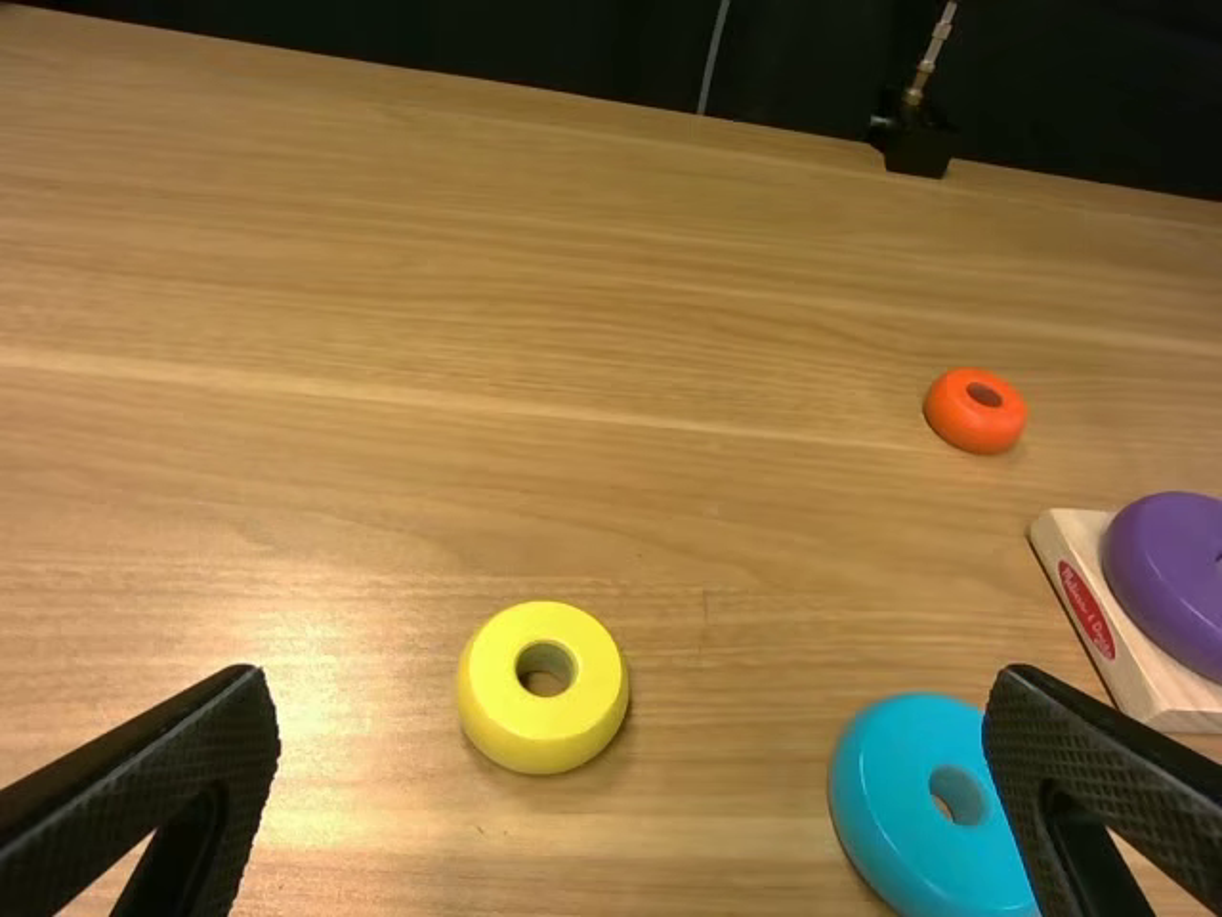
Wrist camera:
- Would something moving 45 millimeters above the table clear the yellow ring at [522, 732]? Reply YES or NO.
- YES
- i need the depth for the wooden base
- The distance between the lens and the wooden base is 239 millimeters.
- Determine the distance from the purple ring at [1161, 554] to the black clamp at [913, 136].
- The 3D distance between the purple ring at [1161, 554] and the black clamp at [913, 136] comes to 395 millimeters.
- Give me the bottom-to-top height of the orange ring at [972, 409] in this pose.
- The orange ring at [972, 409] stands 20 millimeters high.
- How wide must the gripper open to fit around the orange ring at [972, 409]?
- The breadth of the orange ring at [972, 409] is about 43 millimeters.
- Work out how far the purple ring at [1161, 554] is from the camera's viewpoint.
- The photo places the purple ring at [1161, 554] at a depth of 249 millimeters.
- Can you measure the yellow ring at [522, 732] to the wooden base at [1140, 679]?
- A straight line from the yellow ring at [522, 732] to the wooden base at [1140, 679] would be 199 millimeters long.
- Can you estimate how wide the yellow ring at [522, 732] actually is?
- Side to side, the width of the yellow ring at [522, 732] is about 46 millimeters.
